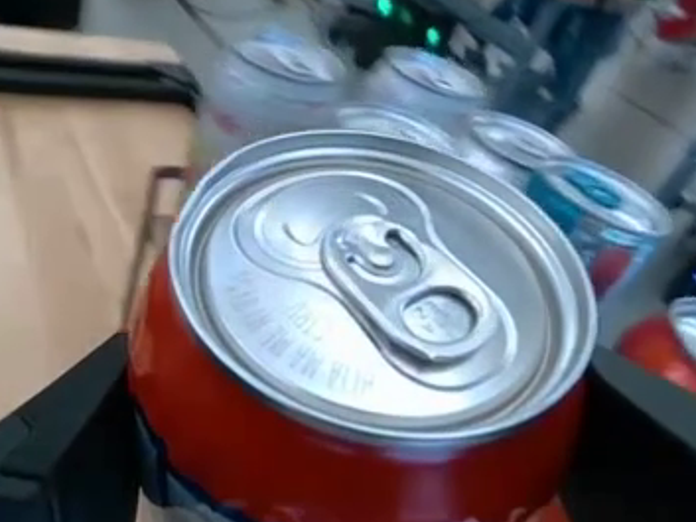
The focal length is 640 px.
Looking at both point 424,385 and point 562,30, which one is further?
point 562,30

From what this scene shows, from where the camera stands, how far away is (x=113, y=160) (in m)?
0.668

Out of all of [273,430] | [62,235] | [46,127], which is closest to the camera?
[273,430]

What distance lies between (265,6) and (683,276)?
3003 mm

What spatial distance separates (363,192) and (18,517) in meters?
0.061

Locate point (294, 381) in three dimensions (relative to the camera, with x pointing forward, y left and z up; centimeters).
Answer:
(7.2, 0.6, -1.4)

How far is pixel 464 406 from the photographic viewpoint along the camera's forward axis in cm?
7.6

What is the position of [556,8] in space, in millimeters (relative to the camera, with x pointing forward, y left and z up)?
(3270, -1009, 1234)

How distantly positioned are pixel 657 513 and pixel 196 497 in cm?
5.4

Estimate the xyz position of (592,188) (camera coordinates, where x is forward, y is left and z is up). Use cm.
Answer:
(26.9, -9.6, 2.9)

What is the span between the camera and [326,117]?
28.2 cm

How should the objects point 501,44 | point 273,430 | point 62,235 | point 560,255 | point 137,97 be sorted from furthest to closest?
1. point 501,44
2. point 137,97
3. point 62,235
4. point 560,255
5. point 273,430

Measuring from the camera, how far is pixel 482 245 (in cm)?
9.4

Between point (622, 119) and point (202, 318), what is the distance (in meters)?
3.976

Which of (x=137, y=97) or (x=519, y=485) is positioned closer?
(x=519, y=485)

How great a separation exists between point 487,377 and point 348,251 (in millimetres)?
24

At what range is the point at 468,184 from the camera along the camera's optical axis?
0.327ft

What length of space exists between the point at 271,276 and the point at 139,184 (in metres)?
0.614

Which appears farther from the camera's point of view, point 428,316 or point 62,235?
point 62,235

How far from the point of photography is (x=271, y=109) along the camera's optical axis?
27.6 cm

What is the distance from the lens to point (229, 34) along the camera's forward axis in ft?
11.744

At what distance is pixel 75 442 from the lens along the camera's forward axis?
68mm

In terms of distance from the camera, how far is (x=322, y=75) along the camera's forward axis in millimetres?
288
